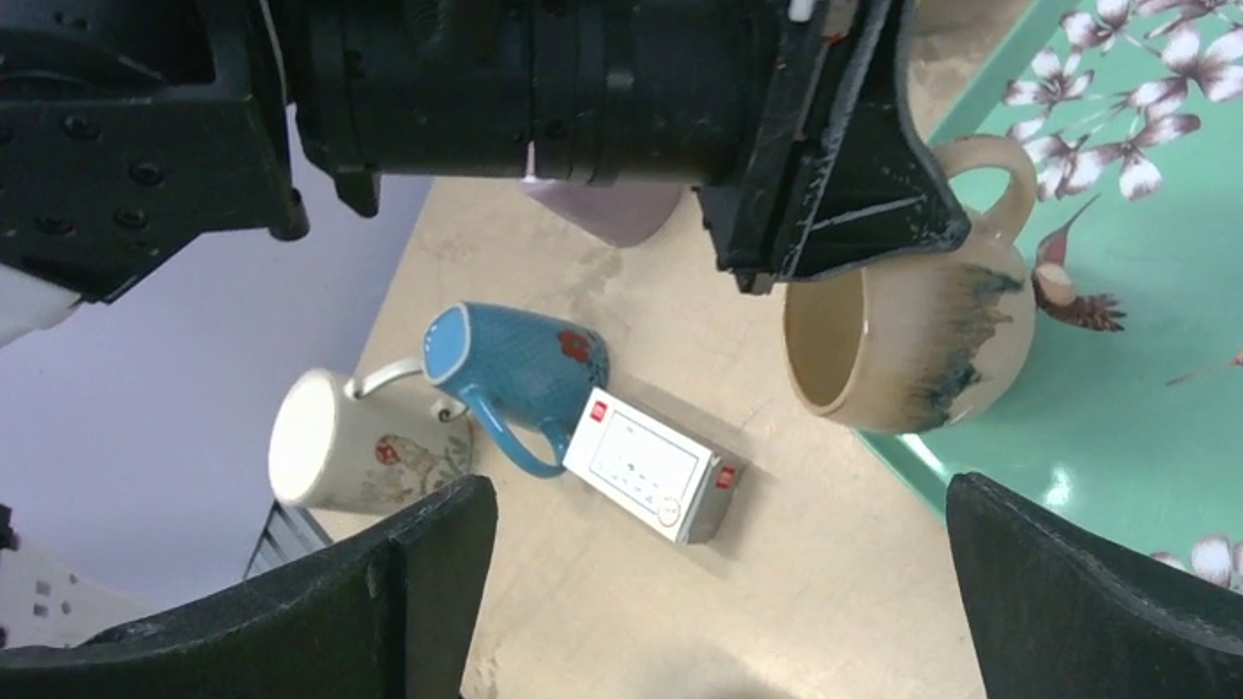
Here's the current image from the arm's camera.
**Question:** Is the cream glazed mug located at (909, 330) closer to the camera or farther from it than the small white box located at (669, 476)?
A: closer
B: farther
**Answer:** A

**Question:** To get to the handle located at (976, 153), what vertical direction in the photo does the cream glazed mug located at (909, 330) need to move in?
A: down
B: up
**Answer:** B

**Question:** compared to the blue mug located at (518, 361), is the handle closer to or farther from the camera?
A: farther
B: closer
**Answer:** B

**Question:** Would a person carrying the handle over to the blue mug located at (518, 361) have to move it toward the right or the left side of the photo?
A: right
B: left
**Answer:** B

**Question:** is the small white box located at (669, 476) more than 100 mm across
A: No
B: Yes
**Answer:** A

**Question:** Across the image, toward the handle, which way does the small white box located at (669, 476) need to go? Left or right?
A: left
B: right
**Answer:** B

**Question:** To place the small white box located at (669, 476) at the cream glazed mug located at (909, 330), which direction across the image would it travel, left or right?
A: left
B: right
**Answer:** B

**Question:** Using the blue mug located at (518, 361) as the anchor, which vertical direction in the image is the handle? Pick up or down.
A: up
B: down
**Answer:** A

